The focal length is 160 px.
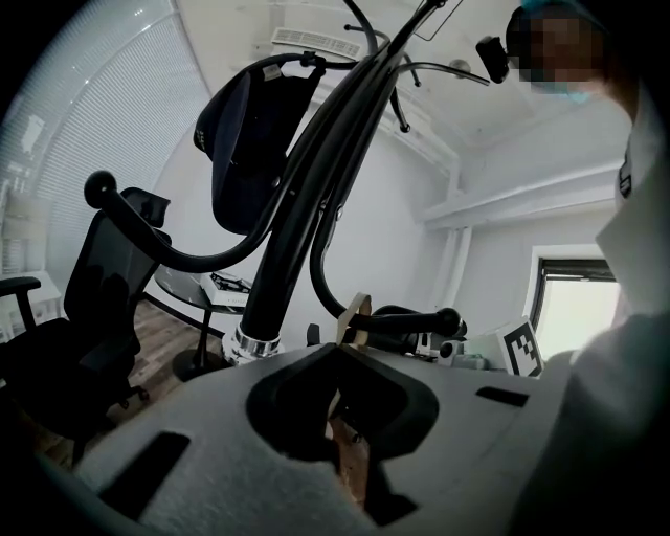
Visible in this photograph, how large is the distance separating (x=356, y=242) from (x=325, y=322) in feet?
2.91

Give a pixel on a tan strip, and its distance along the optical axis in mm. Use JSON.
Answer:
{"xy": [348, 319], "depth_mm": 114}

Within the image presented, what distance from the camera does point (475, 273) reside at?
121.3 cm

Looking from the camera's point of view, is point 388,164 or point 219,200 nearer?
point 219,200

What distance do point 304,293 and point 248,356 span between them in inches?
56.90

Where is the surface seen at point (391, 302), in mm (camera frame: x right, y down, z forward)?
(627, 403, 1702)

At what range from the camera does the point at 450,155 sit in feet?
4.33

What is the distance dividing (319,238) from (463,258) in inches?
68.78

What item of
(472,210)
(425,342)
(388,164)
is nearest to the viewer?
(425,342)

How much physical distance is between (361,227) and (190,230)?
1752 millimetres

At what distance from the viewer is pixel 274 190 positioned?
9.9 centimetres

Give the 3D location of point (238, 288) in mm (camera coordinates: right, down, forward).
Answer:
(-525, 120, 773)

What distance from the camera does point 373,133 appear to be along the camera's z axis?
12.2cm

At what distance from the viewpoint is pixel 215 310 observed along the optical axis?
0.61 m

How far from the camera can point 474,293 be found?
116.5 centimetres

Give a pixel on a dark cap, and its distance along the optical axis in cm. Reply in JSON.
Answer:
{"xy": [252, 137], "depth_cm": 16.6}

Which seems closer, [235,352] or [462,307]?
[235,352]

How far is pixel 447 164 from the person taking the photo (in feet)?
4.79

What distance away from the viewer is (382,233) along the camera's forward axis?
1.66m
